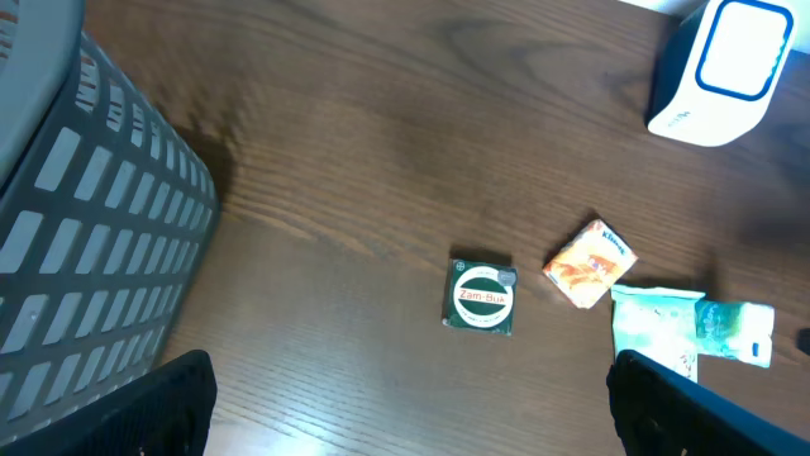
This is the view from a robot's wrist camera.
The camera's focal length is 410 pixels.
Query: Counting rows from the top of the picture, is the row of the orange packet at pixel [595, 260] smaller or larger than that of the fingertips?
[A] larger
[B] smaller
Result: [B] smaller
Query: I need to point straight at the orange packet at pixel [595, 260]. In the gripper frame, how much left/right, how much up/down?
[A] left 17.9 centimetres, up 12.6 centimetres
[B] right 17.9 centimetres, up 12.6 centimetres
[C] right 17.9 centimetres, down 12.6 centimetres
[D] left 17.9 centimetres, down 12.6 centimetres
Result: [C] right 17.9 centimetres, down 12.6 centimetres
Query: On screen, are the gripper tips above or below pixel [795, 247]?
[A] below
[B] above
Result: [A] below
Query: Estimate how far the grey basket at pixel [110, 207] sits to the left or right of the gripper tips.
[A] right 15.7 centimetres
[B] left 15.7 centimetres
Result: [B] left 15.7 centimetres
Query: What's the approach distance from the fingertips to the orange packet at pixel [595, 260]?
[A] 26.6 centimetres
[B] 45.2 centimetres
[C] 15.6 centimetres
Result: [A] 26.6 centimetres
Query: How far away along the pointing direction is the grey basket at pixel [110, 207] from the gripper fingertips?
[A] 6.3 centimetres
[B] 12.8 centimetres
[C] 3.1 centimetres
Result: [B] 12.8 centimetres
